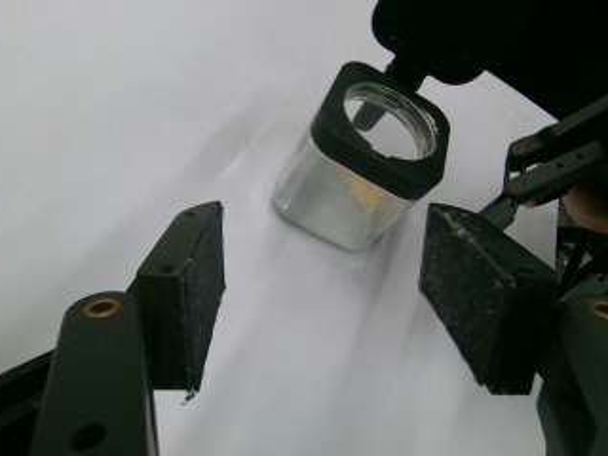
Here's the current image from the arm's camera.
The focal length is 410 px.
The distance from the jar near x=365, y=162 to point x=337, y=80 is 5.4 centimetres.
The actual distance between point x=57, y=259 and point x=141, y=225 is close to 4.6 centimetres.
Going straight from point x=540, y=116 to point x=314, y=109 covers 29.3 centimetres.
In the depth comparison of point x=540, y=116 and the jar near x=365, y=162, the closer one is the jar near x=365, y=162.
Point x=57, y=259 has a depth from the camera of 20.0 centimetres.
